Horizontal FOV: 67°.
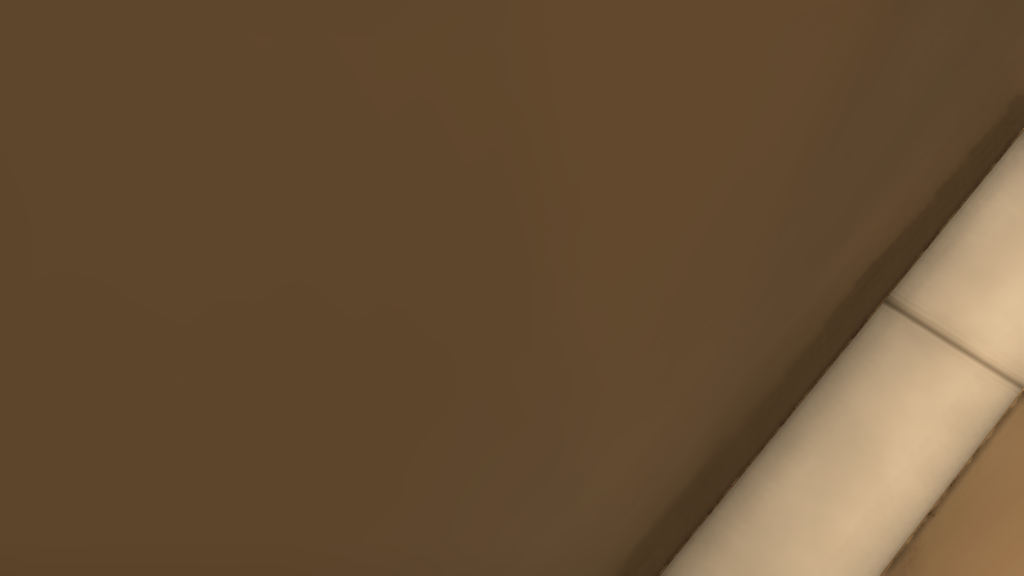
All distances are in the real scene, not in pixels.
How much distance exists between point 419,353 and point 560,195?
0.033m

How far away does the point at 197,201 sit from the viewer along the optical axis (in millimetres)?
69

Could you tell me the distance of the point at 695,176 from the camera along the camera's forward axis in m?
0.162

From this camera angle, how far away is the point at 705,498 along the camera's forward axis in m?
0.640

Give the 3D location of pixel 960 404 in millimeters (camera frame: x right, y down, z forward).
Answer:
(436, 113, 750)

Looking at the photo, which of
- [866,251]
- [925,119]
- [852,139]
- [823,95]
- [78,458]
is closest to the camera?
[78,458]

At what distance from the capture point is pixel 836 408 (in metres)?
0.774

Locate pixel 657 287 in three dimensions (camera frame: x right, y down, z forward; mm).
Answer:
(36, 0, 189)

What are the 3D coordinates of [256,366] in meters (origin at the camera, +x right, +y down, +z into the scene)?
(-0.030, 0.009, 0.090)

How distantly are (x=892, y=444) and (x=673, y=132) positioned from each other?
2.368ft

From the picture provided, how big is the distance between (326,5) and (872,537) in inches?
31.07

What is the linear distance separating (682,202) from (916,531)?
27.19 inches

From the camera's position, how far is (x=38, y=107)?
0.054 m

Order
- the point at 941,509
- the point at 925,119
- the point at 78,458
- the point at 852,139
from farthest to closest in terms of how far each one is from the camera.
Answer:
1. the point at 941,509
2. the point at 925,119
3. the point at 852,139
4. the point at 78,458

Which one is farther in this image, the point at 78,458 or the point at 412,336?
the point at 412,336

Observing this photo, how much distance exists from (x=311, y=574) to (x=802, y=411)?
2.384 ft

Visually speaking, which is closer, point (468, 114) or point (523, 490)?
point (468, 114)

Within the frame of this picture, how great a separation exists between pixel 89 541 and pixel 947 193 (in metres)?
0.680

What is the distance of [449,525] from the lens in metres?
0.178

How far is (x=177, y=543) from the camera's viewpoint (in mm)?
100

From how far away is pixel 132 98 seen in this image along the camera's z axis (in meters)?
0.059

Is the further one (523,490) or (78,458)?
(523,490)

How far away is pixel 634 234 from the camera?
0.156 metres
